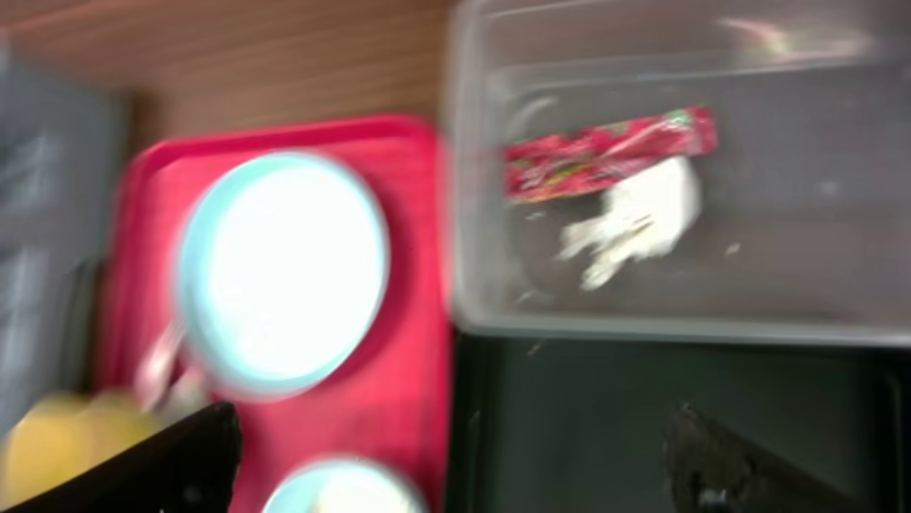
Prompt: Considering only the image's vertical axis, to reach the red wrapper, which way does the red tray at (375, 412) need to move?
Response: up

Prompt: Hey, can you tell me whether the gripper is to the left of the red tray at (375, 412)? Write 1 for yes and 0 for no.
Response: 0

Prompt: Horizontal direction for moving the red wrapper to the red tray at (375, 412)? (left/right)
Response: left

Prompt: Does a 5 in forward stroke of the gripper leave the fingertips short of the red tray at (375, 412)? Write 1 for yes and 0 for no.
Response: 1

